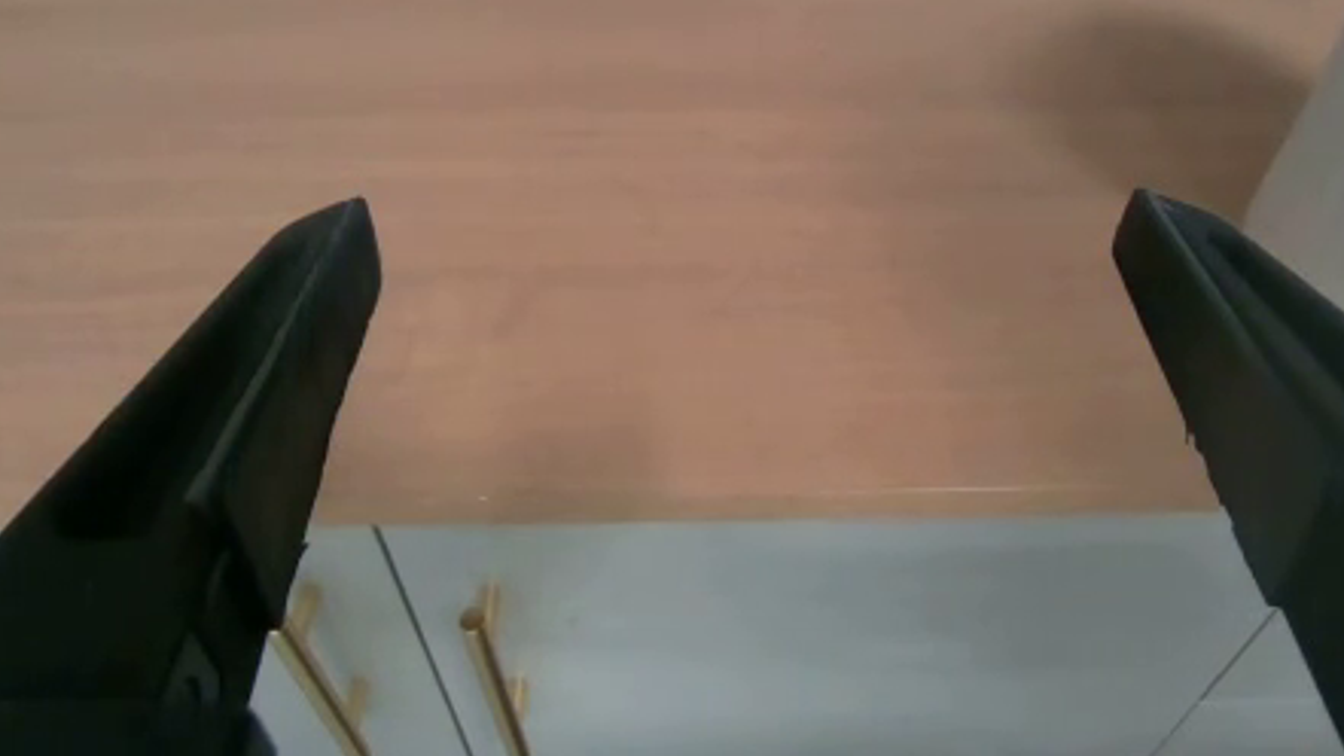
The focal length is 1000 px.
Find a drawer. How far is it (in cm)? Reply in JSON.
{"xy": [781, 647], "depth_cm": 47.2}
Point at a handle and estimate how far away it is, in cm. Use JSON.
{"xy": [339, 708], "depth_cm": 47.2}
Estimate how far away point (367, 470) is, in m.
0.367
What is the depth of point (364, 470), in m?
0.366
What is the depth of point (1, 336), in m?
0.419
